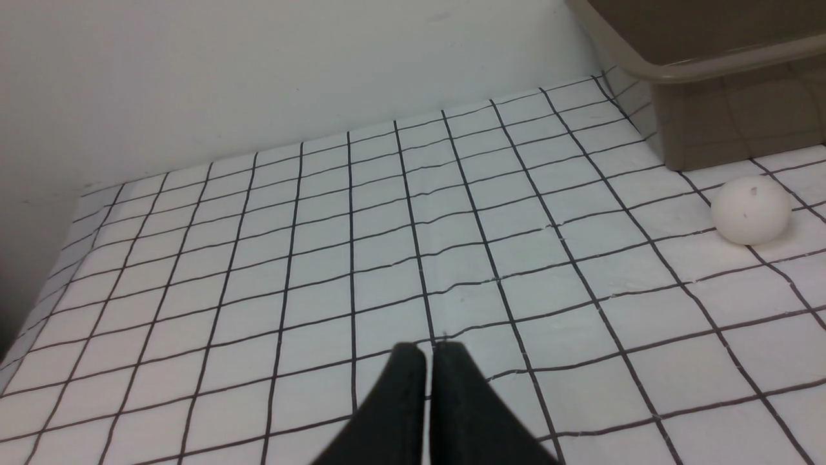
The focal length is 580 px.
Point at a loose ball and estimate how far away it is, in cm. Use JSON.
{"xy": [751, 210], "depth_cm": 33.0}
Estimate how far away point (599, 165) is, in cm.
45.1
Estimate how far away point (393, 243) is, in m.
0.431
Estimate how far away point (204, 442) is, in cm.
32.2
